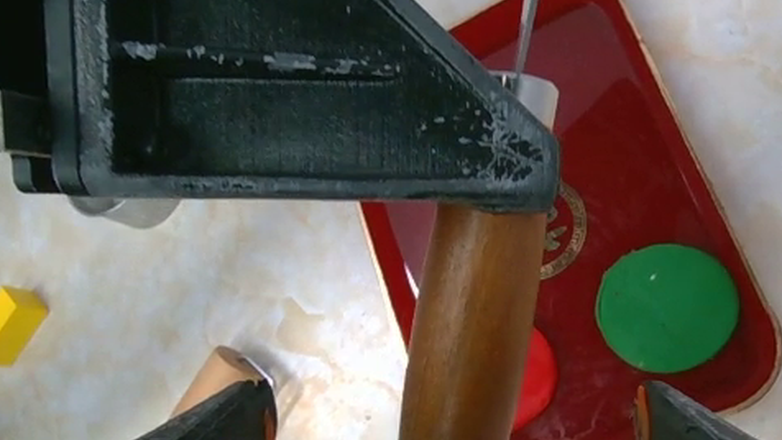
Working leftmost-first in the camera view, which should be grasped before the other, the red disc at (x=542, y=373) or the green disc at (x=669, y=296)?
The red disc.
Picture a shutter sliding down over the image from the top. Which gets covered first: the red disc at (x=542, y=373) or the green disc at (x=669, y=296)?
The green disc.
Once the photo is flipped top to bottom, which side of the frame holds the green disc at (x=669, y=296), left or right?
Right.
